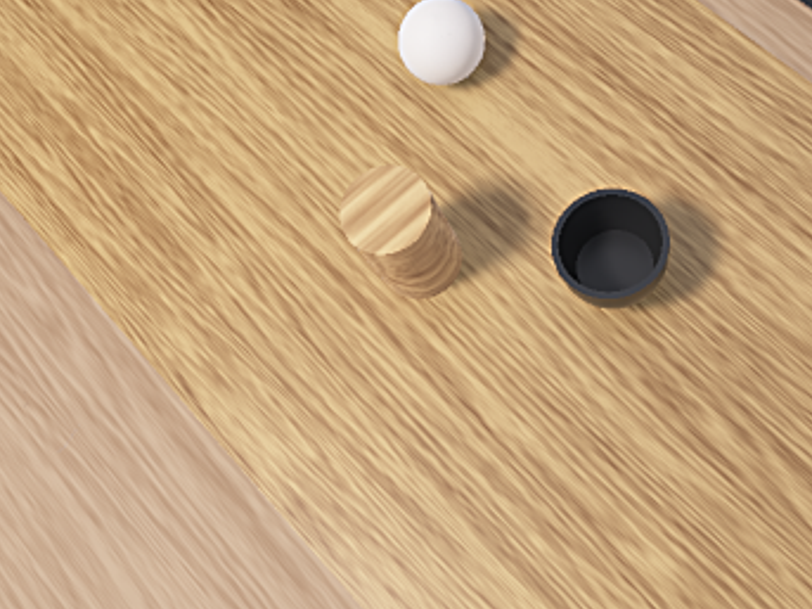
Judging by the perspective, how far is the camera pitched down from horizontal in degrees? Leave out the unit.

68

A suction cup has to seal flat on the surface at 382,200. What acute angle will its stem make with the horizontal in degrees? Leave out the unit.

90

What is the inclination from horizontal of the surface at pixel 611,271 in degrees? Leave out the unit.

0

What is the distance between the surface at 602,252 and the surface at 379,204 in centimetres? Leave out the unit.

10.2

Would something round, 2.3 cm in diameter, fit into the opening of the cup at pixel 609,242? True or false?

True

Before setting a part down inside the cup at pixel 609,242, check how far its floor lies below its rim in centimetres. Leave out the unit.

3.0

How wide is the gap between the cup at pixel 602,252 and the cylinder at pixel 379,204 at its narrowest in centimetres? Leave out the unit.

4.5

